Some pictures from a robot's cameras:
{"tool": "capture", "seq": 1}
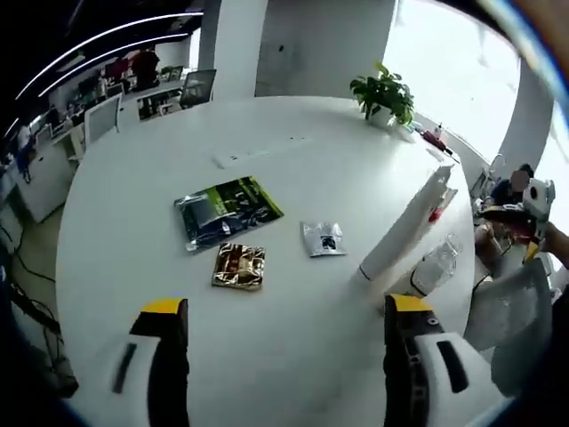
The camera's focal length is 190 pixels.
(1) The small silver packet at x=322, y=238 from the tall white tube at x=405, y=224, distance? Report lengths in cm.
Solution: Roughly 14.6 centimeters
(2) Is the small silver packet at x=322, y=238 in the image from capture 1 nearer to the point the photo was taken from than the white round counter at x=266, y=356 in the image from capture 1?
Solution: No
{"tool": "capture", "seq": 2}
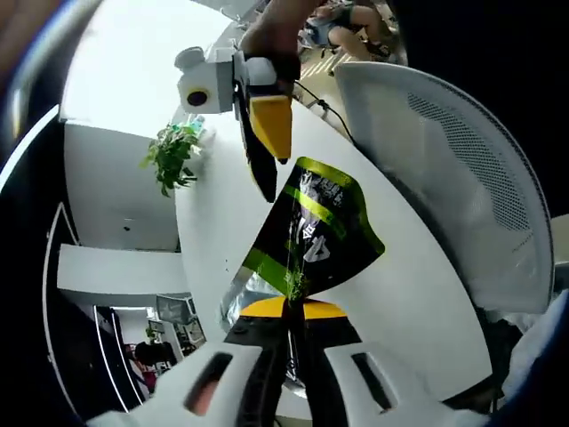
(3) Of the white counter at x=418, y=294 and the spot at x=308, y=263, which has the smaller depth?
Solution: The spot at x=308, y=263
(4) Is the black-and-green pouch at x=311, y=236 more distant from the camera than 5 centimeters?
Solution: Yes
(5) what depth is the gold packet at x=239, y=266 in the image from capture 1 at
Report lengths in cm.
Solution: Roughly 22.3 centimeters
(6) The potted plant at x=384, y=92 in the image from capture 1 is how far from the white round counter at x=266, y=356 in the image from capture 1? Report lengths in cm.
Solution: Roughly 103.7 centimeters
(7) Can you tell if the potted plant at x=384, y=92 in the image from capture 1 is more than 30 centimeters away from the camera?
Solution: Yes
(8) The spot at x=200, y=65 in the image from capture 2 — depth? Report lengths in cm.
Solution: Roughly 12.7 centimeters
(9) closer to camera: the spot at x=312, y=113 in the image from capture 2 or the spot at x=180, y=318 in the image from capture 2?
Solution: The spot at x=312, y=113 in the image from capture 2
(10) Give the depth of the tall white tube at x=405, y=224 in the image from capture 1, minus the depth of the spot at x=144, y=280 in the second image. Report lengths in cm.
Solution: -188.7 centimeters
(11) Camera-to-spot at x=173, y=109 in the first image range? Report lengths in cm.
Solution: Roughly 153.4 centimeters
